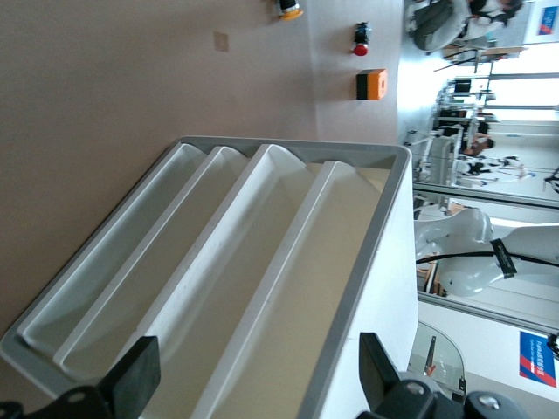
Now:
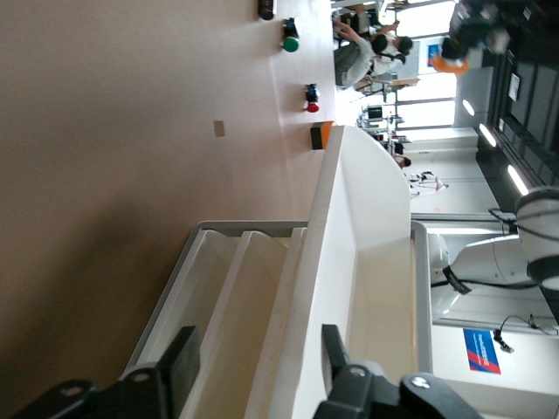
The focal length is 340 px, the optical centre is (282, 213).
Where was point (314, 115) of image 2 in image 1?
[363, 60]
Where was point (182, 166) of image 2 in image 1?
[165, 71]
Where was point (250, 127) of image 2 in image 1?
[267, 52]
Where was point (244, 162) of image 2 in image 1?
[253, 89]
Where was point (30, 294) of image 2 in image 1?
out of view
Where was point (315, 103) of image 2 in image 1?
[364, 45]
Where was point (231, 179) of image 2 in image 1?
[234, 102]
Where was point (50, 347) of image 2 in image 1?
out of view
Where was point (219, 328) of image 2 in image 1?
[161, 234]
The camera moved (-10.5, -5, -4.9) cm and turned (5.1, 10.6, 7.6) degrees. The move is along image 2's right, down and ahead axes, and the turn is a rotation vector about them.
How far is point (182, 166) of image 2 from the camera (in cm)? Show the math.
Same point in image 1: (165, 71)
Lens distortion: small
Without the rotation = (165, 71) rotated by (-5.1, -10.6, -7.6) degrees = (77, 116)
Parallax in x = 77 - 182 = -105 px
Pixels from centre = 77 - 282 = -205 px
Depth = (focal length * move right - pixels from centre * move ahead) / parallax = (340 * (-10.5) - (-205) * (-4.9)) / (-105) = (-3570 - 1004.5) / (-105) = -4574.5 / (-105) = 43.6 cm
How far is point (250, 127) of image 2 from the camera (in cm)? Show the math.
Same point in image 1: (267, 52)
Lens distortion: small
Without the rotation = (267, 52) rotated by (-5.1, -10.6, -7.6) degrees = (185, 91)
Parallax in x = 185 - 250 = -65 px
Pixels from centre = 185 - 282 = -97 px
Depth = (focal length * move right - pixels from centre * move ahead) / parallax = (340 * (-10.5) - (-97) * (-4.9)) / (-65) = (-3570 - 475.3) / (-65) = -4045.3 / (-65) = 62.2 cm
